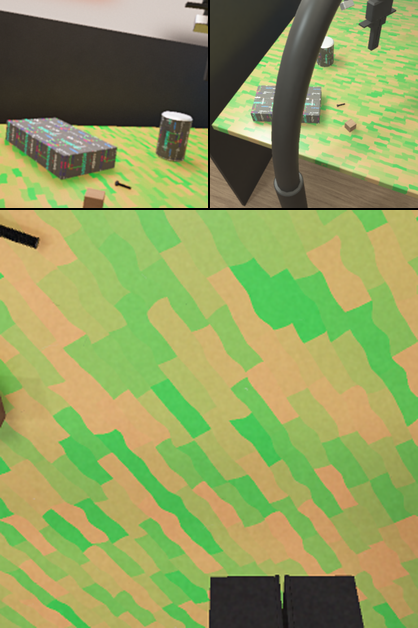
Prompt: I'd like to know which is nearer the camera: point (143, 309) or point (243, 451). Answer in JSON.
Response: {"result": "point (143, 309)"}

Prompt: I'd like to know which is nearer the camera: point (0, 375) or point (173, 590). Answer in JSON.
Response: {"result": "point (0, 375)"}

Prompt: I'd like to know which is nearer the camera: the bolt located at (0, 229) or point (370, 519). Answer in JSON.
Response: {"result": "bolt located at (0, 229)"}

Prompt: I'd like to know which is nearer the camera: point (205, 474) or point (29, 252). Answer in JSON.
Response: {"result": "point (29, 252)"}

